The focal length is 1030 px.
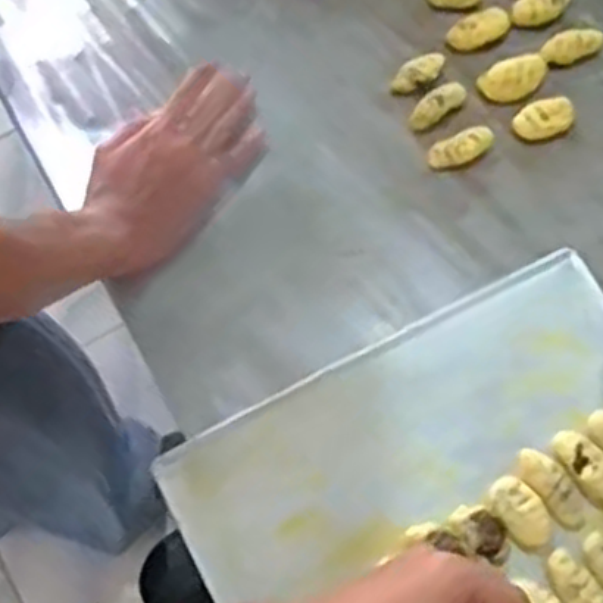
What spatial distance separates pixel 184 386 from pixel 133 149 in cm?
18.7

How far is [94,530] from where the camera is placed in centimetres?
130.5

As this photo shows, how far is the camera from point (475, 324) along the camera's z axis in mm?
769

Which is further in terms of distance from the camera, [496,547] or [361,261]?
[361,261]

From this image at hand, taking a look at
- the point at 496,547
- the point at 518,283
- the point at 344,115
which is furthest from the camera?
the point at 344,115

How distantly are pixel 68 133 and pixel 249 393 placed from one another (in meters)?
0.302

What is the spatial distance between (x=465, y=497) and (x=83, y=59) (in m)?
0.481

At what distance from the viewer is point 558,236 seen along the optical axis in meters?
0.809

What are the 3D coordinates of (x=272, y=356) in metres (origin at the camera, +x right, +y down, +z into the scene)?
(-0.021, 0.041, 0.769)

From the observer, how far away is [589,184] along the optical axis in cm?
82.6

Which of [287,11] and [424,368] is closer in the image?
[424,368]

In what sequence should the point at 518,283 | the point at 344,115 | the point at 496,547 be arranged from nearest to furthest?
the point at 496,547 → the point at 518,283 → the point at 344,115

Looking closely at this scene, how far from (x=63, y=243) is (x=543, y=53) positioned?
0.452 metres

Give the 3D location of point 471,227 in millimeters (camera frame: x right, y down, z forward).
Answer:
(137, -60, 824)

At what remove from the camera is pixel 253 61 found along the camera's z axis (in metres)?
0.876

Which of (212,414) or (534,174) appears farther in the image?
(534,174)

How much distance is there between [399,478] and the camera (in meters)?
0.727

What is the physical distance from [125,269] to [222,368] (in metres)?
0.105

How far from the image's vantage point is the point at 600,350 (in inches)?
29.83

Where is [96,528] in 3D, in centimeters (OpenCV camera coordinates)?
(-25.5, 28.3, 130.0)

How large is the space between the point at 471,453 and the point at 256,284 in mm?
207

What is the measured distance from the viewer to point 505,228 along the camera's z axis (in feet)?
2.692

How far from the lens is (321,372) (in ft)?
2.505
